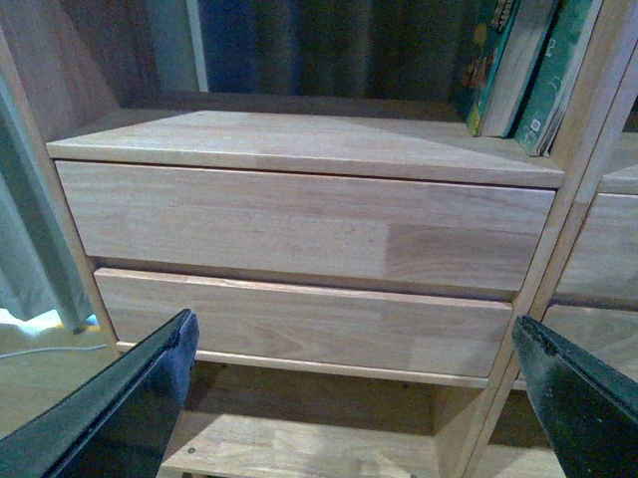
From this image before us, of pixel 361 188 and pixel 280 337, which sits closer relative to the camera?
pixel 361 188

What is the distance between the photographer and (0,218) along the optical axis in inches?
40.65

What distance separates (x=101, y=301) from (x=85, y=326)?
2.776 feet

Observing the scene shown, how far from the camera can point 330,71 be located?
764 mm

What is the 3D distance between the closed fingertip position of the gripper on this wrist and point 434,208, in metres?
0.345

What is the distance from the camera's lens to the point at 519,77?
0.442 metres

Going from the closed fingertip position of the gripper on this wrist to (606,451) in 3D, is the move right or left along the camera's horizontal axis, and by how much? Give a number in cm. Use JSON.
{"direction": "right", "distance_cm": 4.4}

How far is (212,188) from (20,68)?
223mm

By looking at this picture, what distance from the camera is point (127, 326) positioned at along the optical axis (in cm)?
58.0

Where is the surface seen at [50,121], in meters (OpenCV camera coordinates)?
(-0.303, -0.137, 0.445)

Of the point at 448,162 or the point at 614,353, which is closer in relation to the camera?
the point at 448,162

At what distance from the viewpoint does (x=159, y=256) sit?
0.503 meters

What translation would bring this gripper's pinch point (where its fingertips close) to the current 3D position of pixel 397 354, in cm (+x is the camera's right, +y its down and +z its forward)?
(9.9, 13.1, 44.4)

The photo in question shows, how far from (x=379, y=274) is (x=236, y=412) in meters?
0.591

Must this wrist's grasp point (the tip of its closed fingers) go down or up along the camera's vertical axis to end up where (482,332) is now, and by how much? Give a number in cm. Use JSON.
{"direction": "down", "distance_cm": 9.2}

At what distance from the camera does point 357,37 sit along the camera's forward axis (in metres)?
0.723

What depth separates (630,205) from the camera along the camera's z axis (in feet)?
1.303

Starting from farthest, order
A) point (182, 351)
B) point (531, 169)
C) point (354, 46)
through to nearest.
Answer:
1. point (354, 46)
2. point (531, 169)
3. point (182, 351)

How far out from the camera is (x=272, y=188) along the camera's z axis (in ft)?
1.415

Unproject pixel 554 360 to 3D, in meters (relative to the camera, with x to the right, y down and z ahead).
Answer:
(0.051, 0.025, 0.085)

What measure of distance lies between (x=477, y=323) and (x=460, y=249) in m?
0.116

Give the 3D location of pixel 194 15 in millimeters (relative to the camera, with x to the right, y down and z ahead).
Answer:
(-227, -419, 723)

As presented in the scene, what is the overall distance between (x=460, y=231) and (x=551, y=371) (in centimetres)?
36.5

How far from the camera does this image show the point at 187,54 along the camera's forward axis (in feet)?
2.512

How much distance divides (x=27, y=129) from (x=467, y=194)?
48.0 cm

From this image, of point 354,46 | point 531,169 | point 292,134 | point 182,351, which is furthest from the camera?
point 354,46

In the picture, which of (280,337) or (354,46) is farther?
(354,46)
